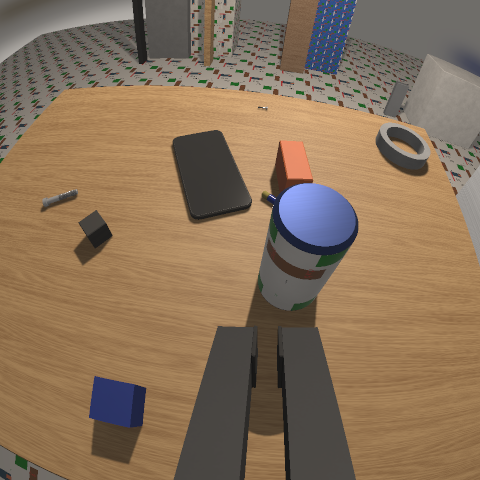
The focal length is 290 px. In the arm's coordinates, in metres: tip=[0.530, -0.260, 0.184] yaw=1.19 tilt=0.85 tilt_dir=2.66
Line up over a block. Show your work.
Block: pixel (117, 402)
Where the gripper would land, going straight down: (244, 382)
Offset right in the image ~ -0.104 m
Offset up in the image ~ -0.033 m
Image right, in the arm's axes = (cos(yaw), sin(yaw)) = (cos(1.19), sin(1.19)) = (0.372, 0.928)
Image up, in the arm's axes = (-sin(yaw), cos(yaw)) = (-0.928, 0.372)
Move = offset right * image right + offset up * image up = -0.104 * (0.372, 0.928) + (-0.033) * (-0.928, 0.372) = (-0.008, -0.109) m
Target = tip + move = (0.530, -0.260) + (-0.008, -0.109) = (0.522, -0.369) m
Length of the move = sqrt((-0.008)**2 + (-0.109)**2) = 0.109 m
Already lined up (within 0.02 m)? 0.109 >= 0.02, so no
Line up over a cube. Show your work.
Cube: pixel (95, 229)
Where the gripper would land, going straight down: (244, 382)
Offset right in the image ~ -0.175 m
Offset up in the image ~ 0.138 m
Image right, in the arm's axes = (cos(yaw), sin(yaw)) = (cos(1.19), sin(1.19)) = (0.372, 0.928)
Image up, in the arm's axes = (-sin(yaw), cos(yaw)) = (-0.928, 0.372)
Move = offset right * image right + offset up * image up = -0.175 * (0.372, 0.928) + 0.138 * (-0.928, 0.372) = (-0.193, -0.111) m
Target = tip + move = (0.530, -0.260) + (-0.193, -0.111) = (0.337, -0.371) m
Length of the move = sqrt((-0.193)**2 + (-0.111)**2) = 0.223 m
Already lined up (within 0.02 m)? 0.223 >= 0.02, so no
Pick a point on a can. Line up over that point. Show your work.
Can: pixel (304, 244)
Where the gripper would land, going straight down: (244, 382)
Offset right in the image ~ 0.031 m
Offset up in the image ~ 0.079 m
Image right, in the arm's axes = (cos(yaw), sin(yaw)) = (cos(1.19), sin(1.19)) = (0.372, 0.928)
Image up, in the arm's axes = (-sin(yaw), cos(yaw)) = (-0.928, 0.372)
Move = offset right * image right + offset up * image up = 0.031 * (0.372, 0.928) + 0.079 * (-0.928, 0.372) = (-0.062, 0.058) m
Target = tip + move = (0.530, -0.260) + (-0.062, 0.058) = (0.468, -0.202) m
Length of the move = sqrt((-0.062)**2 + 0.058**2) = 0.085 m
Already lined up (within 0.02 m)? 0.085 >= 0.02, so no
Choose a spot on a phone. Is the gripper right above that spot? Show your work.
Phone: pixel (210, 175)
Where the gripper would land, going straight down: (244, 382)
Offset right in the image ~ -0.058 m
Offset up in the image ~ 0.247 m
Image right, in the arm's axes = (cos(yaw), sin(yaw)) = (cos(1.19), sin(1.19)) = (0.372, 0.928)
Image up, in the arm's axes = (-sin(yaw), cos(yaw)) = (-0.928, 0.372)
Move = offset right * image right + offset up * image up = -0.058 * (0.372, 0.928) + 0.247 * (-0.928, 0.372) = (-0.251, 0.038) m
Target = tip + move = (0.530, -0.260) + (-0.251, 0.038) = (0.279, -0.222) m
Length of the move = sqrt((-0.251)**2 + 0.038**2) = 0.254 m
Lined up (within 0.02 m)? 0.254 >= 0.02, so no
